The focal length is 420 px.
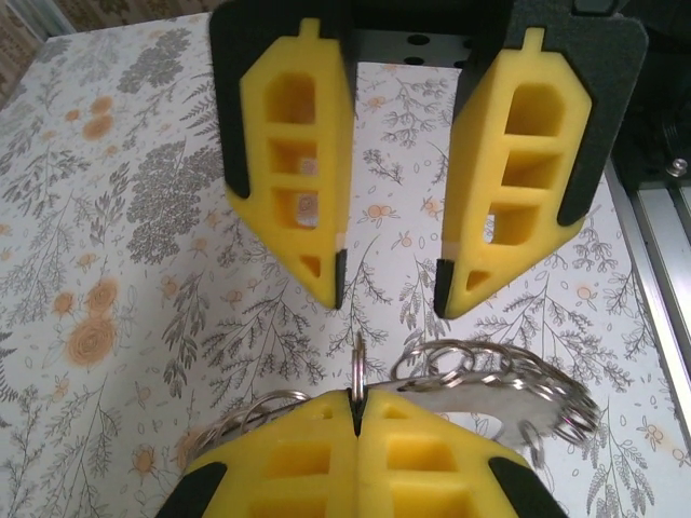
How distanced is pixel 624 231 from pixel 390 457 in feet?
1.071

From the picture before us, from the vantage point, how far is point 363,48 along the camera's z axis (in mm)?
123

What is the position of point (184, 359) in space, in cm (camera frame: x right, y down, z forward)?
(-13.1, 7.9, 33.2)

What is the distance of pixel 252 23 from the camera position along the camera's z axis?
83mm

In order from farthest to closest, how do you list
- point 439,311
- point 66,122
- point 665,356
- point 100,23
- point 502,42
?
point 100,23
point 66,122
point 665,356
point 439,311
point 502,42

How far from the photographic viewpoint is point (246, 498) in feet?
0.186

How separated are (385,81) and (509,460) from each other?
44.5 centimetres

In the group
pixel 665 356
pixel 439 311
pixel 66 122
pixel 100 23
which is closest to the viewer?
pixel 439 311

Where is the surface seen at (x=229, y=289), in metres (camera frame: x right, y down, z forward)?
(-0.101, 0.025, 0.356)

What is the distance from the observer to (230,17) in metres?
0.083

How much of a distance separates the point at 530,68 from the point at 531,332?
0.248 metres

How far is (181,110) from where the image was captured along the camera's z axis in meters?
0.488

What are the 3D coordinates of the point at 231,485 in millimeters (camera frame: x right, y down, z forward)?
(-16, 31, 58)

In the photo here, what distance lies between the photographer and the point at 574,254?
1.035ft

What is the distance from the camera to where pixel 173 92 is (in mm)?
508

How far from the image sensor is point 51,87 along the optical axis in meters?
0.564

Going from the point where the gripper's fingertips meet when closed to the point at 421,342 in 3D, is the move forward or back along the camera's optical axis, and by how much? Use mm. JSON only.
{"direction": "forward", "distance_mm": 211}

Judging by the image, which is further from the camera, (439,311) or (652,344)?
(652,344)

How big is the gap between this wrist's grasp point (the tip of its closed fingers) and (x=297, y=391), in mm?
221

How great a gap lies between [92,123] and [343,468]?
1.904 ft

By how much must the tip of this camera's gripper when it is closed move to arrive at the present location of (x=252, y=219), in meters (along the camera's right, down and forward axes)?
(-0.024, -0.044, 0.004)

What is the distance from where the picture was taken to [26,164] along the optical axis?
0.492 metres

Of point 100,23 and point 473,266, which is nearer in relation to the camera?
point 473,266

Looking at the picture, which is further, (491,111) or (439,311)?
(439,311)

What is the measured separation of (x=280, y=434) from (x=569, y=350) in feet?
0.877

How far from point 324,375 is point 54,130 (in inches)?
18.69

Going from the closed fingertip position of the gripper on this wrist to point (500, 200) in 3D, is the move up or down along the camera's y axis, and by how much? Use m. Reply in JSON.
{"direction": "up", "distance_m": 0.047}
